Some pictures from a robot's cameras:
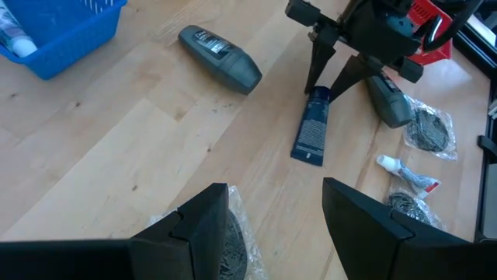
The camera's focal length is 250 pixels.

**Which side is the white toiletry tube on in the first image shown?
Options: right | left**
left

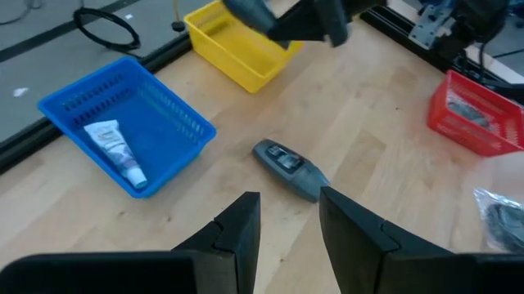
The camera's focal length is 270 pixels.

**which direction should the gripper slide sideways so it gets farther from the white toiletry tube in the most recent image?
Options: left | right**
right

